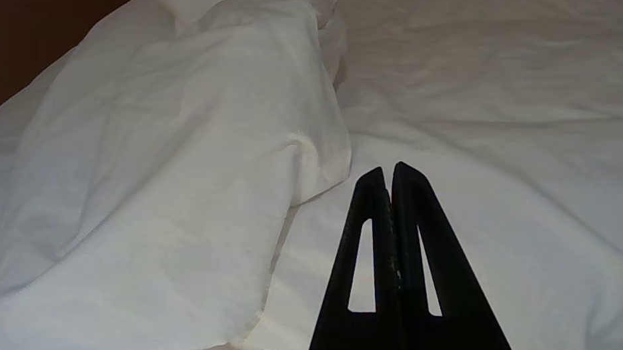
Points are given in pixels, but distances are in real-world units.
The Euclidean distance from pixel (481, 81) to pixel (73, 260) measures 43.6 cm.
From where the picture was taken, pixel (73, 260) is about 35.6 cm away.
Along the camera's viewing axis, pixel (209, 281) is 36.2 cm out.
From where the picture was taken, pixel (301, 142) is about 35.4 cm away.
